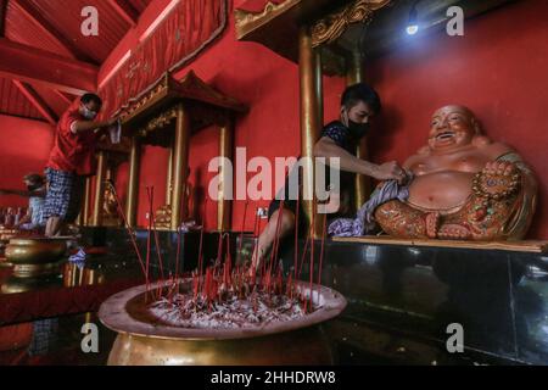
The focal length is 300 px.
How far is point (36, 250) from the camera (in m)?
1.825
